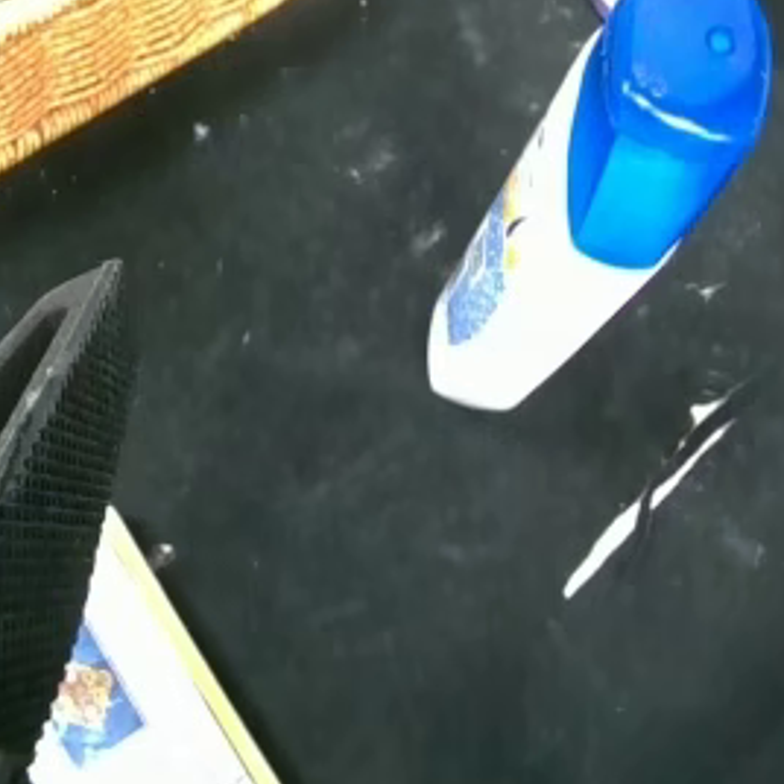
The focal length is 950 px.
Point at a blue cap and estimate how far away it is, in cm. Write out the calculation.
Position in the image: (677, 77)
Opposite edges: (579, 89), (751, 147)
Size in pixels = √((751 − 579)² + (147 − 89)²) = 182 px
True size ≈ 3.6 cm
Distance from the camera = focal length × true size / size in pixels = 950 × 3.6 / 182 = 18.8 cm
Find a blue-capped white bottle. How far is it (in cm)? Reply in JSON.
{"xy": [639, 150], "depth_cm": 17.7}
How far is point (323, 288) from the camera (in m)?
0.322
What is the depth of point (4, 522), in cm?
8.2
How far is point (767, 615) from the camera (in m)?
0.312
